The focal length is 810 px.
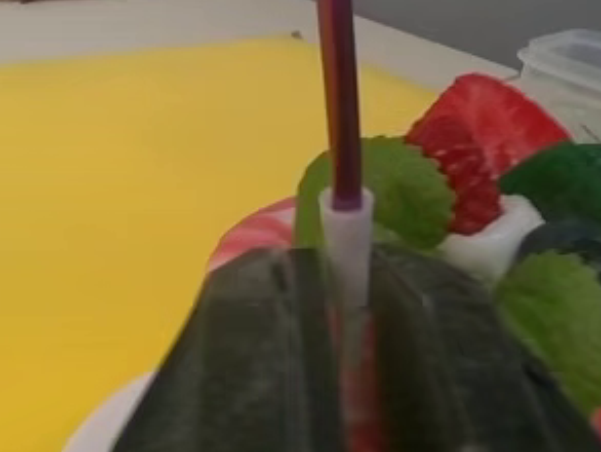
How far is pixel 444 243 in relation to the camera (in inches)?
4.30

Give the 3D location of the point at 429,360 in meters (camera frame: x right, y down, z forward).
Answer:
(0.011, 0.012, 0.071)

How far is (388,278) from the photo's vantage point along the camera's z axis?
8.7 centimetres

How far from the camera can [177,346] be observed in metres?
0.073

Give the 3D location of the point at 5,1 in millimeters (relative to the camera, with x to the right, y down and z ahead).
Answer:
(-212, -161, 563)

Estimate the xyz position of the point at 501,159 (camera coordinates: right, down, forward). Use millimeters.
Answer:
(31, -10, 124)

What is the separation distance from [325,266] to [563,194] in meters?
0.045

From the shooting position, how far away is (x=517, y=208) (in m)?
0.115

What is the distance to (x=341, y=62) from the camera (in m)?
0.091

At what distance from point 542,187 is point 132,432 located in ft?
0.248

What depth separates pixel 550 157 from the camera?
120 mm

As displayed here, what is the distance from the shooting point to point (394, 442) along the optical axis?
0.253 ft

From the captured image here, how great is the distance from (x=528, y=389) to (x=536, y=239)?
1.78 inches

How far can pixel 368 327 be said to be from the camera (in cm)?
9.2

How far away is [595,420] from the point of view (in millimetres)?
103
